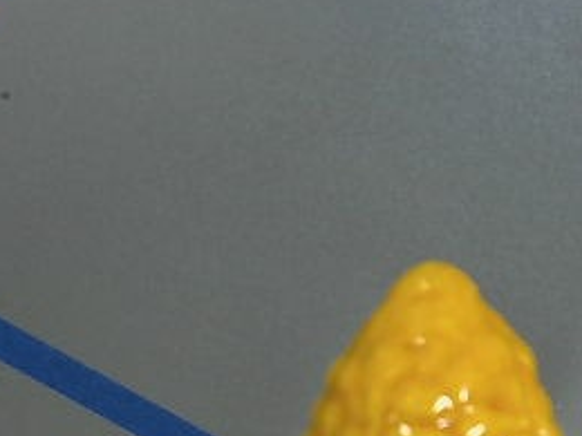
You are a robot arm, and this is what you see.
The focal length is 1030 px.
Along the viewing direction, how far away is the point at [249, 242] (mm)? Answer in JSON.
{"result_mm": 274}
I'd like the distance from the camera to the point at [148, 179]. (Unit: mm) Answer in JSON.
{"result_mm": 276}
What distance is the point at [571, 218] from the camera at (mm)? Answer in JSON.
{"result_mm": 272}
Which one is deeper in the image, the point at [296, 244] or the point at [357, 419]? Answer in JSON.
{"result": "point at [296, 244]"}
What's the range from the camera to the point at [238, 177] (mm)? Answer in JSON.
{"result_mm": 275}
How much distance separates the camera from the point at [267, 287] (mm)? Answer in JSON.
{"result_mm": 273}
